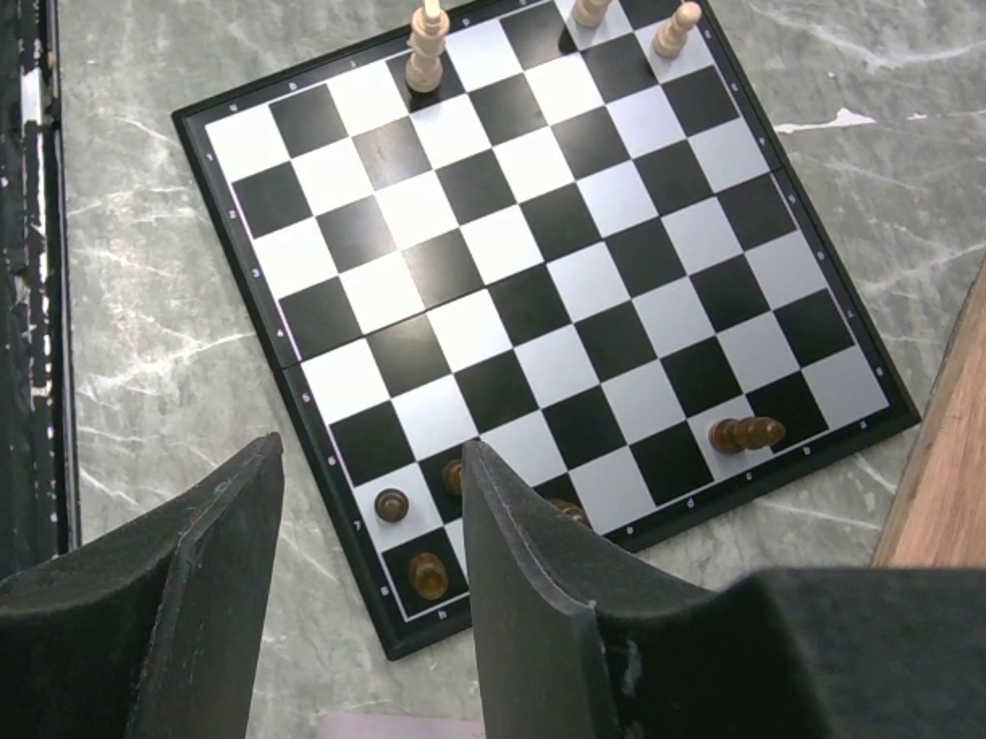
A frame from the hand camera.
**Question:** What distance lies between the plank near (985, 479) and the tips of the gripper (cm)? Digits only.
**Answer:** 34.8

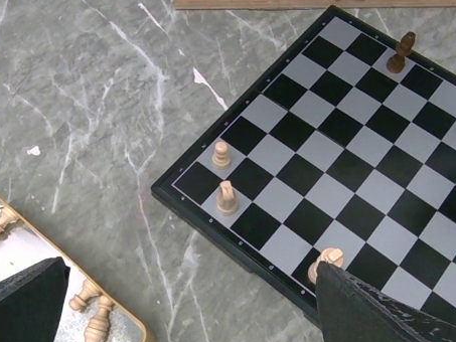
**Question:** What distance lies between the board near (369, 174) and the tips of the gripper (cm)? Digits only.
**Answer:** 28.3

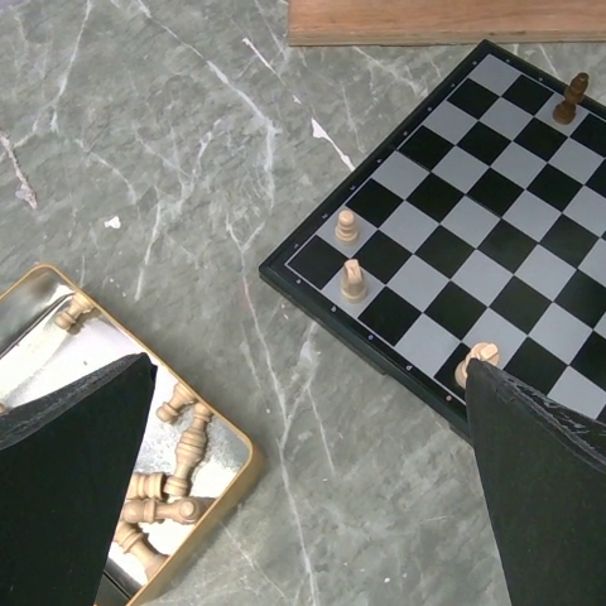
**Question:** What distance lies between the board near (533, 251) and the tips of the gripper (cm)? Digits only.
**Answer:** 28.4

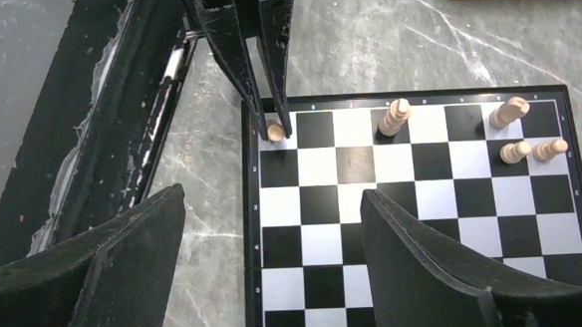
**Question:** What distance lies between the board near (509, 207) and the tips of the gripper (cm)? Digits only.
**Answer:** 27.4

